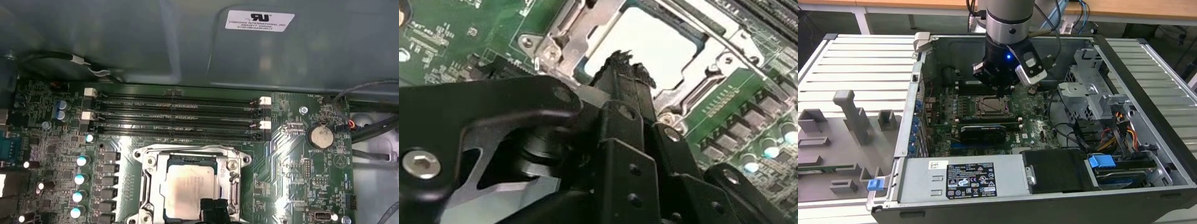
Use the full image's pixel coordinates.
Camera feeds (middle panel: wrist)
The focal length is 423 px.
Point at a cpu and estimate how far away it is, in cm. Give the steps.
Location: (665, 41)
Edge pixels: (603, 39), (691, 59)
Apparent size = sqrt((691 - 603)**2 + (59 - 39)**2) = 90 px
Physical size ~ 4.2 cm
Depth = focal length * physical size / apparent size = 423 * 4.2 / 90 = 19.7 cm
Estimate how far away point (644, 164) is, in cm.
9.5
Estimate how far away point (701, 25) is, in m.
0.189
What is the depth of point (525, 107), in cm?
9.8
